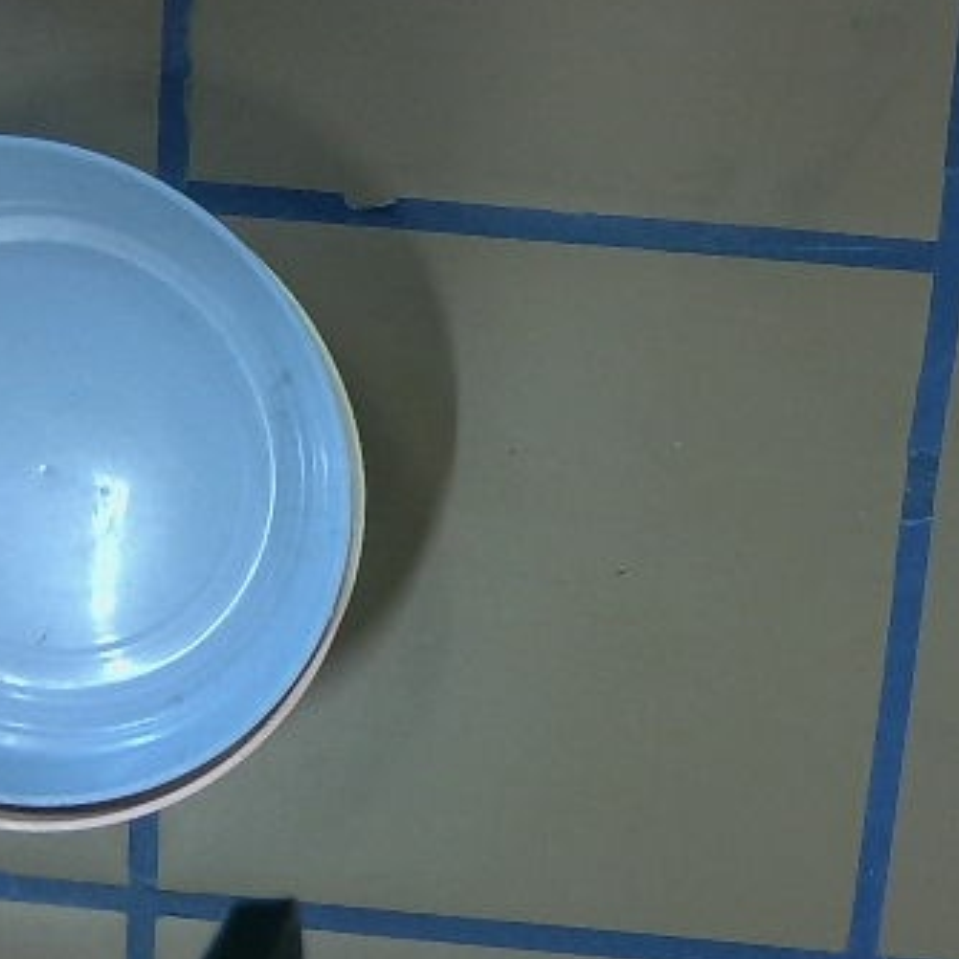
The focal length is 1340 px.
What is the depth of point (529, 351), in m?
0.429
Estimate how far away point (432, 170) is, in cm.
42.2
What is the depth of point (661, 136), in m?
0.417
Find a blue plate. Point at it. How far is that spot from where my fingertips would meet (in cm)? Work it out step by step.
Where the fingertips would meet: at (701, 923), depth ≈ 16.0 cm
Blue plate: at (27, 457), depth ≈ 43.0 cm
Forward = object depth - fingertip depth = 43.0 - 16.0 = 27.0 cm
Right of the fingertips ≈ -19.7 cm
Down from the fingertips ≈ -5.3 cm
Total distance = √(forward² + right² + down²) = √(27.0² + (-19.7)² + (-5.3)²) = 33.8 cm
